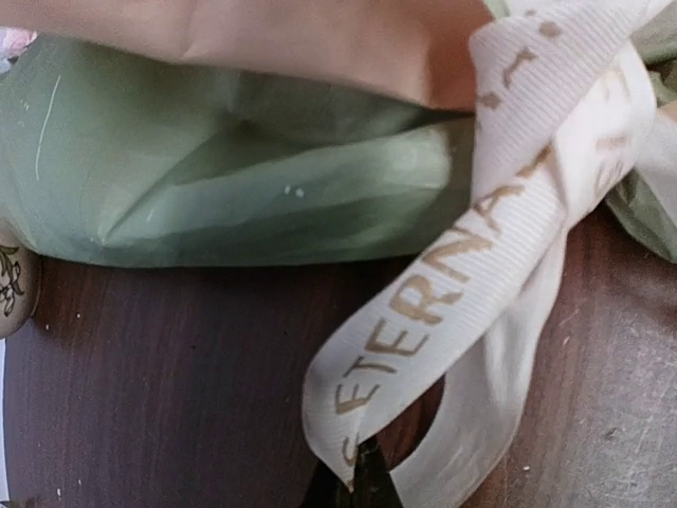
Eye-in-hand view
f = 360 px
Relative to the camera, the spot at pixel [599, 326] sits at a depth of 90 mm.
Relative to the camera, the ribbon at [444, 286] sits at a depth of 57 mm.
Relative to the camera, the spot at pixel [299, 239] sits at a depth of 89 mm.
